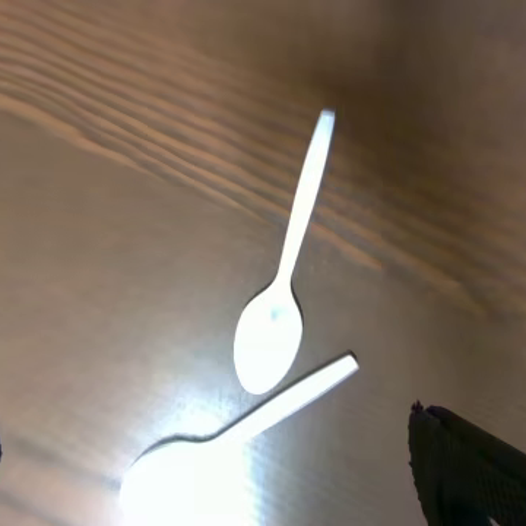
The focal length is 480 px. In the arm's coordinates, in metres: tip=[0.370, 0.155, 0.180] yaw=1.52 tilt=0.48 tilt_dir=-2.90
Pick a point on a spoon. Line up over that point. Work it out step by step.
Spoon: pixel (268, 338)
Spot straight below the gripper: (241, 322)
Offset right in the picture: about 0.015 m
Offset up in the picture: about -0.009 m
Picture right, in the arm's axes = (cos(yaw), sin(yaw)) = (cos(1.52), sin(1.52)) = (0.051, 0.999)
Picture up, in the arm's axes = (-sin(yaw), cos(yaw)) = (-0.999, 0.051)
Move = offset right * picture right + offset up * picture up = 0.015 * (0.051, 0.999) + (-0.009) * (-0.999, 0.051) = (0.010, 0.015) m
New position = tip + move = (0.370, 0.155) + (0.010, 0.015) = (0.380, 0.170) m
Distance to move = sqrt(0.010^2 + 0.015^2) = 0.018 m
Lined up before the move (within 0.02 m)? 0.018 < 0.02, so yes
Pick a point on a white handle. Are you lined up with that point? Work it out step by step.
White handle: pixel (316, 158)
Spot straight below the gripper: (241, 322)
Offset right in the picture: about 0.042 m
Offset up in the picture: about 0.096 m
Picture right, in the arm's axes = (cos(yaw), sin(yaw)) = (cos(1.52), sin(1.52)) = (0.051, 0.999)
Picture up, in the arm's axes = (-sin(yaw), cos(yaw)) = (-0.999, 0.051)
Move = offset right * picture right + offset up * picture up = 0.042 * (0.051, 0.999) + 0.096 * (-0.999, 0.051) = (-0.094, 0.047) m
New position = tip + move = (0.370, 0.155) + (-0.094, 0.047) = (0.276, 0.202) m
Distance to move = sqrt((-0.094)^2 + 0.047^2) = 0.105 m
Lined up (within 0.02 m)? 0.105 >= 0.02, so no
